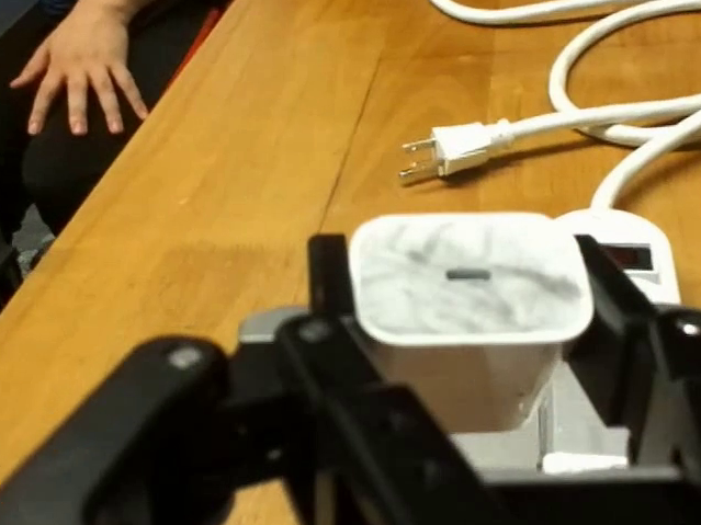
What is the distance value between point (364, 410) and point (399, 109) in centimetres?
41.3

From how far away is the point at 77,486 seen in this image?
0.291 ft

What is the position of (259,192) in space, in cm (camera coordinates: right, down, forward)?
(-5.1, -3.9, 44.9)

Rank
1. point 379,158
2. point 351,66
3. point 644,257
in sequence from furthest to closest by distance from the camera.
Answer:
point 351,66
point 379,158
point 644,257

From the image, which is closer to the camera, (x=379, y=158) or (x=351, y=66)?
(x=379, y=158)

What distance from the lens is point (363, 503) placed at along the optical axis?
9.2cm

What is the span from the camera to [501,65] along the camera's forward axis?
51.2 centimetres

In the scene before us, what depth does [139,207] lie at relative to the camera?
45.4 cm

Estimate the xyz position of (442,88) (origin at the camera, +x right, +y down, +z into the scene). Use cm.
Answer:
(5.8, -10.9, 50.4)

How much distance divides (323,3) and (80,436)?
607 mm

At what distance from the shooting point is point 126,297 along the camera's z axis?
1.277ft

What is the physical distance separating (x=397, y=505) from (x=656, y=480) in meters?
0.039

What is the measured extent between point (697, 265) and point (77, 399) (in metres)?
0.267

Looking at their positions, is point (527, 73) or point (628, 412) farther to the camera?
point (527, 73)

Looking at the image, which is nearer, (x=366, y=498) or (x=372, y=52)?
(x=366, y=498)

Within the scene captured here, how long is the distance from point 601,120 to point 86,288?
0.272m

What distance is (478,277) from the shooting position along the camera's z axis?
15.4cm

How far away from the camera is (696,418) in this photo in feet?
0.348

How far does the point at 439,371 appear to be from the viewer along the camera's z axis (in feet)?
0.496

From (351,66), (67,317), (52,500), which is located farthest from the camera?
(351,66)

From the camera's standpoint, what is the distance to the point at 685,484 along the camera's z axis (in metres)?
0.102

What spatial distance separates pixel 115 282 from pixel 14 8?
0.221m

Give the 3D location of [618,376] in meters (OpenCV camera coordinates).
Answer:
(0.049, 0.021, 0.150)
